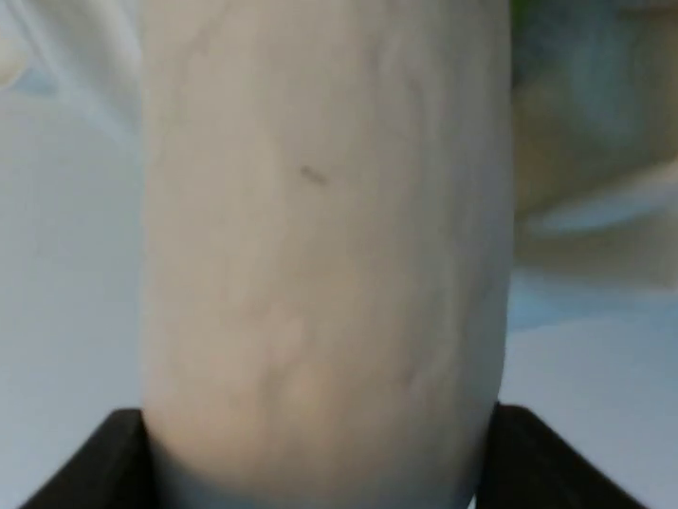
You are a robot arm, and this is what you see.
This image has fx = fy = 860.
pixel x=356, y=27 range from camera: 3.5 in.
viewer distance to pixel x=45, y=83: 9.3 in.
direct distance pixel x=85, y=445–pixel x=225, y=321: 1.0 in.
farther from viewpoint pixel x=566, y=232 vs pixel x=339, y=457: Pixel x=566, y=232.
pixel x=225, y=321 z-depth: 3.7 in.
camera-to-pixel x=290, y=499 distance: 3.8 in.
